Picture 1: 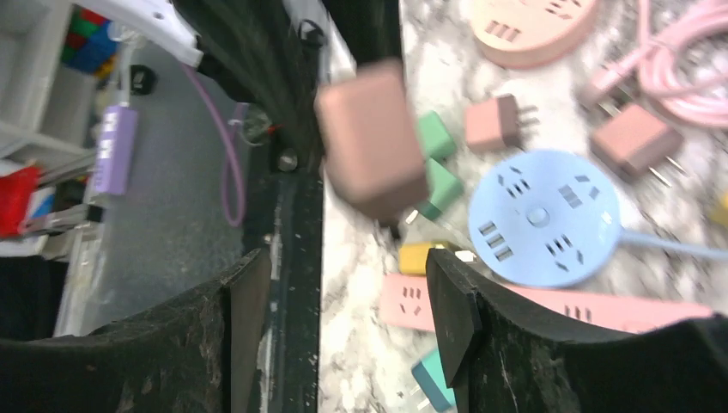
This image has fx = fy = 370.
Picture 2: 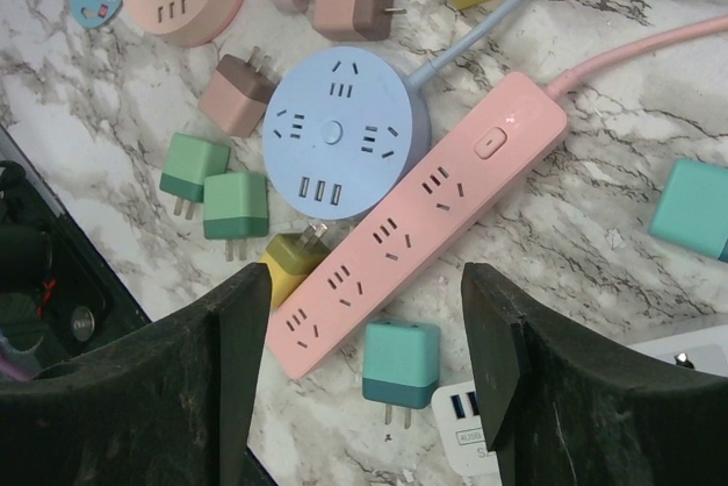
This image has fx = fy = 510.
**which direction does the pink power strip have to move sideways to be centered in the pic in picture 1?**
left

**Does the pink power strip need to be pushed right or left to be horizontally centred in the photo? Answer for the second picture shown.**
left

